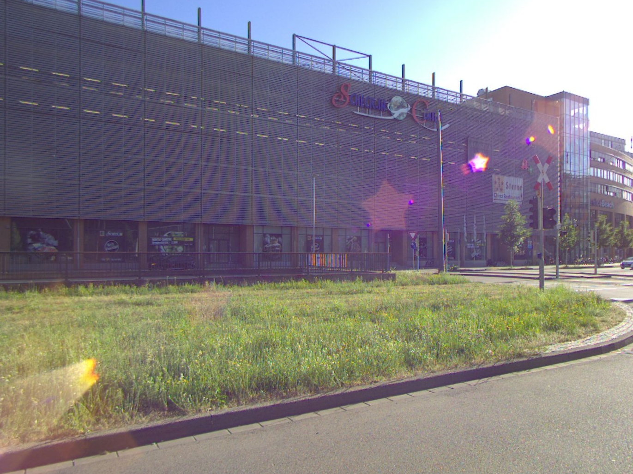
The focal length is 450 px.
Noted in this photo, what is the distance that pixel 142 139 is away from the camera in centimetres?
4288

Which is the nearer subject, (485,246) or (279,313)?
(279,313)

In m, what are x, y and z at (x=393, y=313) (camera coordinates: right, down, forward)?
(1.74, 1.67, 10.22)

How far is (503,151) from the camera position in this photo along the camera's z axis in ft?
225

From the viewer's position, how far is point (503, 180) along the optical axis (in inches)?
2686

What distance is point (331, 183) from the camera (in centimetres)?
5296

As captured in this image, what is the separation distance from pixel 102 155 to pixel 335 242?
26.1 m

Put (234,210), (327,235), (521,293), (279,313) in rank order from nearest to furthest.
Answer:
(279,313)
(521,293)
(234,210)
(327,235)

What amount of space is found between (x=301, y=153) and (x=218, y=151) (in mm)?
9784

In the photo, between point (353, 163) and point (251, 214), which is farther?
point (353, 163)

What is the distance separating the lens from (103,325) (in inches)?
321

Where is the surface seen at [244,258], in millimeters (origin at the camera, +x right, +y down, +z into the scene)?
(-7596, 2171, 48080)

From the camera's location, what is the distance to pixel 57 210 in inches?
1536

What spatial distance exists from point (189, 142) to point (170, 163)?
2.76m

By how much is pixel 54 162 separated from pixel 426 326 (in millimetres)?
40213

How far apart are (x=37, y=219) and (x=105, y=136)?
355 inches

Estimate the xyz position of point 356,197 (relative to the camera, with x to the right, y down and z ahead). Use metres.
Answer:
(4.81, -4.61, 54.96)

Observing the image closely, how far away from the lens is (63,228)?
39905mm

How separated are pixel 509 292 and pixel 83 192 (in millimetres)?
37165

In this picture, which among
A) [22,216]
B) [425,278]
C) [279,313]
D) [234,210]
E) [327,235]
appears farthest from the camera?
[327,235]

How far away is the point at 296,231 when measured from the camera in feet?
168

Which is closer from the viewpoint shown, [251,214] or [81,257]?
[81,257]

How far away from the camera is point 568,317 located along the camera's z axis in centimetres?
935
